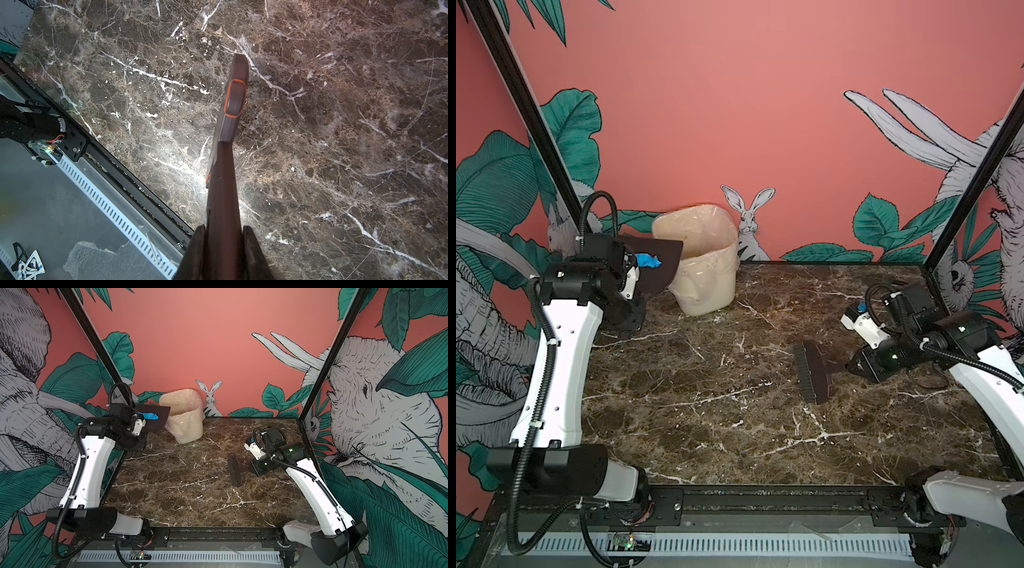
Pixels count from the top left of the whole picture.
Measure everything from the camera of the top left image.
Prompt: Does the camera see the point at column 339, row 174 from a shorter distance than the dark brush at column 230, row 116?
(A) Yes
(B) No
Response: (B) No

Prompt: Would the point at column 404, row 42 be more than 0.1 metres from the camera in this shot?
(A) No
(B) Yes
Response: (B) Yes

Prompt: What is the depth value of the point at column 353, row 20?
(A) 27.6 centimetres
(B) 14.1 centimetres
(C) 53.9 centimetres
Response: (A) 27.6 centimetres

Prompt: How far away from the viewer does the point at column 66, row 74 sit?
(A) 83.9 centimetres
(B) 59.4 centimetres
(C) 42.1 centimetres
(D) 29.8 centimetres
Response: (C) 42.1 centimetres

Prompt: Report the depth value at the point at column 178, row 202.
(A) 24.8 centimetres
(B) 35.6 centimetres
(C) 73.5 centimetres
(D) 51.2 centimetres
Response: (B) 35.6 centimetres

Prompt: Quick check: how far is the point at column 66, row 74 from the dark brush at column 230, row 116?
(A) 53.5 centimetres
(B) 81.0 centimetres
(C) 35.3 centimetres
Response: (A) 53.5 centimetres

